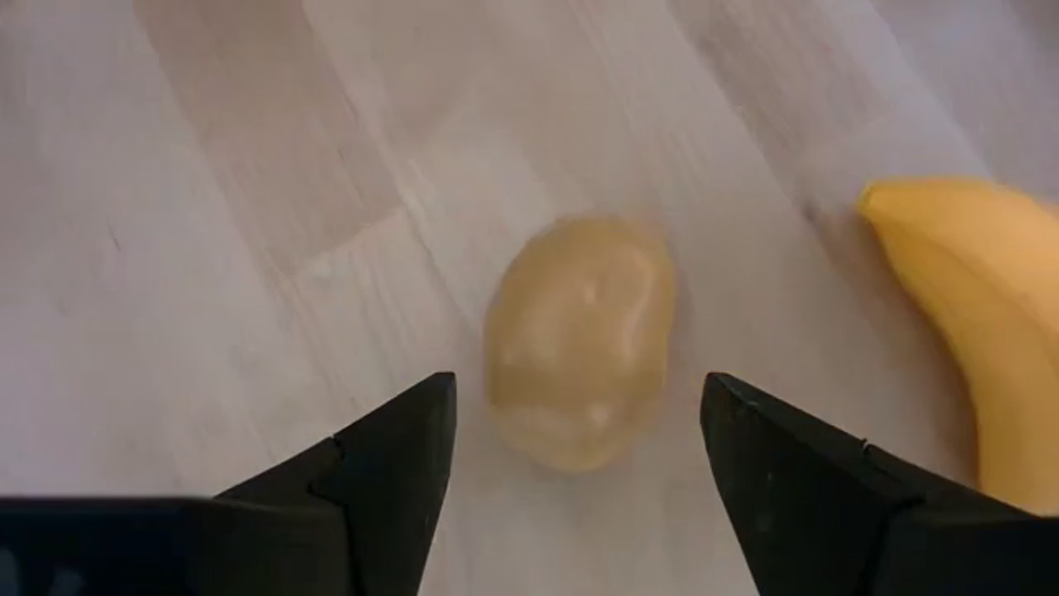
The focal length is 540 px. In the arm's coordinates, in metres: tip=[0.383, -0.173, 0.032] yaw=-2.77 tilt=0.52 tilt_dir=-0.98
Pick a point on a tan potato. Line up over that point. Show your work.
Tan potato: at (578, 338)
Going straight down, the gripper lands at: (583, 396)
Gap right in the picture ≈ -0.001 m
Gap up in the picture ≈ 0.012 m
Picture right, in the arm's axes = (cos(yaw), sin(yaw)) = (cos(-2.77), sin(-2.77)) = (-0.932, -0.363)
Picture up, in the arm's axes = (-sin(yaw), cos(yaw)) = (0.363, -0.932)
Move = gap right × picture right + gap up × picture up = -0.001 × (-0.932, -0.363) + 0.012 × (0.363, -0.932) = (0.005, -0.011) m
Goal = tip + move = (0.383, -0.173) + (0.005, -0.011) = (0.388, -0.184) m
Distance to move = √(0.005² + (-0.011)²) = 0.012 m
Lined up already (within 0.02 m)? 0.012 < 0.02, so yes
